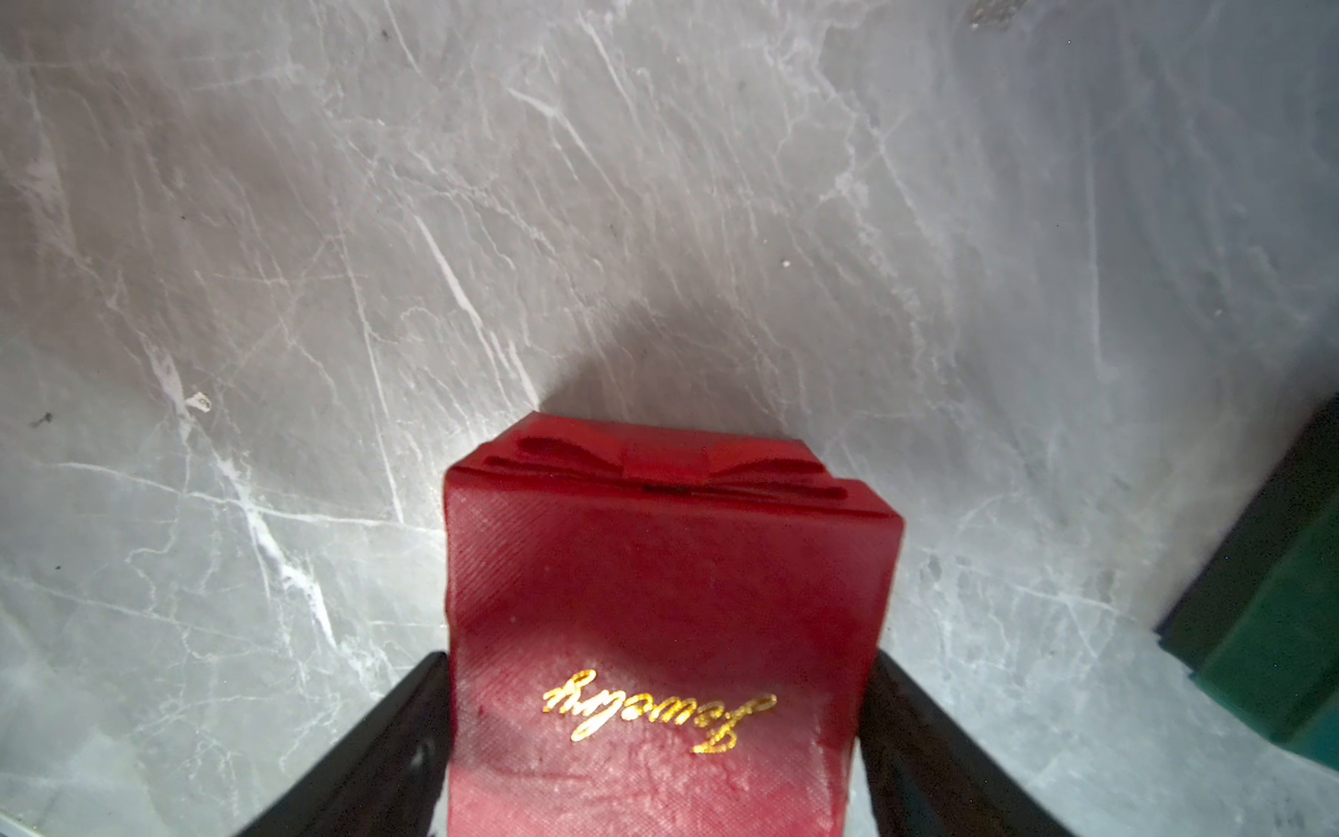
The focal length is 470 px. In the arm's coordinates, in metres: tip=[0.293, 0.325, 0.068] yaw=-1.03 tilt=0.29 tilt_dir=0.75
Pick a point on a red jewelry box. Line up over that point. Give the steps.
Red jewelry box: pixel (671, 570)
Going straight down, the gripper lands at: (658, 675)
Offset right in the image ≈ 0.003 m
Offset up in the image ≈ 0.024 m
Image right, in the arm's axes = (cos(yaw), sin(yaw)) = (cos(-1.03), sin(-1.03)) = (0.515, -0.857)
Image up, in the arm's axes = (-sin(yaw), cos(yaw)) = (0.857, 0.515)
Move = offset right × image right + offset up × image up = 0.003 × (0.515, -0.857) + 0.024 × (0.857, 0.515) = (0.022, 0.010) m
New position = tip + move = (0.293, 0.325) + (0.022, 0.010) = (0.315, 0.335) m
Distance to move = √(0.022² + 0.010²) = 0.024 m
Lined up before moving (within 0.02 m)? 0.024 ≥ 0.02, so no
